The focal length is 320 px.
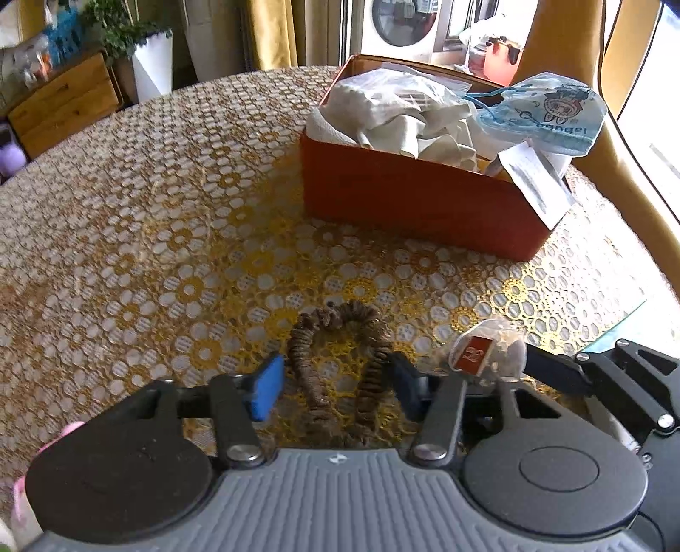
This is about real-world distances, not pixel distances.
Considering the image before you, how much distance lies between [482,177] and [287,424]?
167 millimetres

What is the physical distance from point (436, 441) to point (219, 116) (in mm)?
353

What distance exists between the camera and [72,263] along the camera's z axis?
0.20 metres

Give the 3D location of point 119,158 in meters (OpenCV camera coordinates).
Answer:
(-0.235, -0.135, 0.268)

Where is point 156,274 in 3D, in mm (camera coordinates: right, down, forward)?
(-123, -6, 194)

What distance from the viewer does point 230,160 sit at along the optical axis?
255mm

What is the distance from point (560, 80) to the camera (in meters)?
0.17

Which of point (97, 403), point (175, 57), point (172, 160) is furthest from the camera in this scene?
point (175, 57)

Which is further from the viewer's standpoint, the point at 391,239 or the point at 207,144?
the point at 207,144

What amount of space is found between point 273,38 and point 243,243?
128.8 cm

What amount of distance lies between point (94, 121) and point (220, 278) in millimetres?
1431

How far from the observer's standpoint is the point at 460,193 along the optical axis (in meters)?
0.17

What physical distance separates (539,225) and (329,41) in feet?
4.51

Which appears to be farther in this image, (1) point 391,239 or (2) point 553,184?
(1) point 391,239

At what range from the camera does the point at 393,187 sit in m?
0.18

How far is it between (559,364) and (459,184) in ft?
0.37

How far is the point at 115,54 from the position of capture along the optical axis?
80.2 cm

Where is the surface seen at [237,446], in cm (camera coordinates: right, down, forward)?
(-2.2, 3.6, 6.1)

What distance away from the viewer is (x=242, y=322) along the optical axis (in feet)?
0.58

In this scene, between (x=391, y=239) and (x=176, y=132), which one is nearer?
(x=391, y=239)

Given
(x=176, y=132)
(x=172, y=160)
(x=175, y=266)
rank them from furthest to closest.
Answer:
(x=176, y=132)
(x=172, y=160)
(x=175, y=266)

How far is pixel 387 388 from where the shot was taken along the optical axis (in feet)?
0.50

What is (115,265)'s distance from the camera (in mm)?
197
